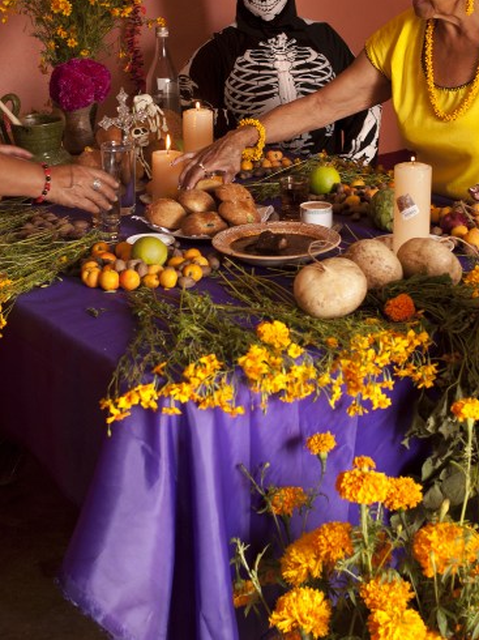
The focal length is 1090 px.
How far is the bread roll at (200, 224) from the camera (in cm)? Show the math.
Edge pixels: (180, 228), (227, 225)
Physical size: about 10.8 cm
Size in pixels = sqrt((227 - 180)^2 + (228 - 225)^2) = 47 px
Distance from the camera = focal length * physical size / size in pixels = 1090 * 10.8 / 47 = 250.5 cm
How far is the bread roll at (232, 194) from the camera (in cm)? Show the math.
Edge pixels: (214, 193), (252, 195)
Physical size: about 9.0 cm
Size in pixels = sqrt((252 - 214)^2 + (195 - 193)^2) = 38 px
Distance from the camera = focal length * physical size / size in pixels = 1090 * 9.0 / 38 = 258.2 cm
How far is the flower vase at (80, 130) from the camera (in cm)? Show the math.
Edge pixels: (79, 108), (79, 155)
Physical size: about 13.5 cm
Size in pixels = 155 - 108 = 47 px
Distance from the camera = focal length * physical size / size in pixels = 1090 * 13.5 / 47 = 313.1 cm
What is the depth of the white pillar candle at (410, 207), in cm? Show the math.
Edge pixels: (398, 163), (397, 254)
Physical size: about 19.0 cm
Size in pixels = sqrt((398 - 397)^2 + (254 - 163)^2) = 91 px
Distance from the camera = focal length * physical size / size in pixels = 1090 * 19.0 / 91 = 227.6 cm
